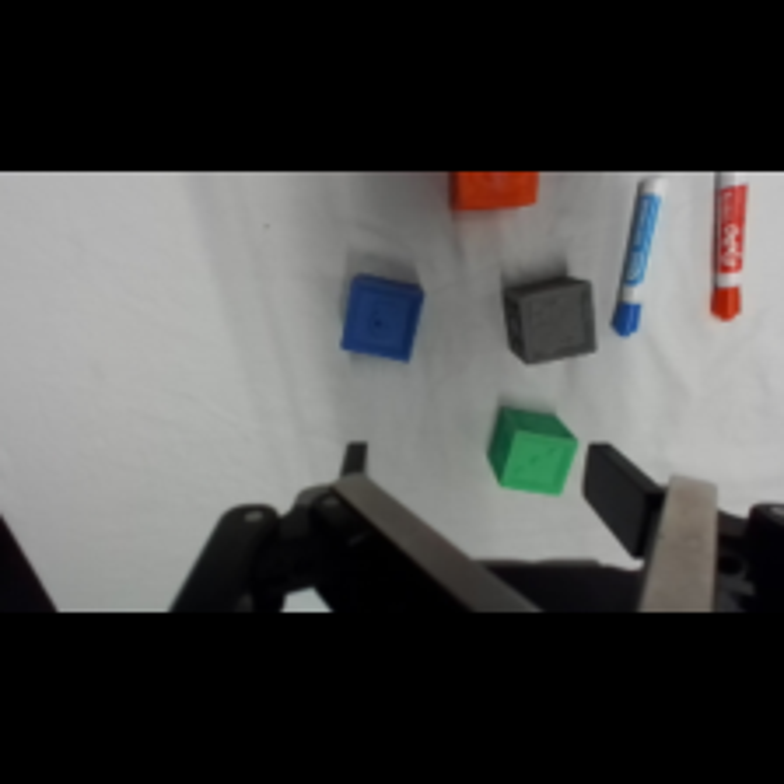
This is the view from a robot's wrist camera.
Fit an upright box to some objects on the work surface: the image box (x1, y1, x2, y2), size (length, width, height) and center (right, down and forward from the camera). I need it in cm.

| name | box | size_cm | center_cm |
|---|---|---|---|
| gray cube | [504, 276, 595, 364] | [6.0, 5.9, 4.9] | [12.3, -6.1, 34.6] |
| green cube | [490, 410, 578, 497] | [6.2, 6.1, 4.9] | [12.3, 5.0, 38.3] |

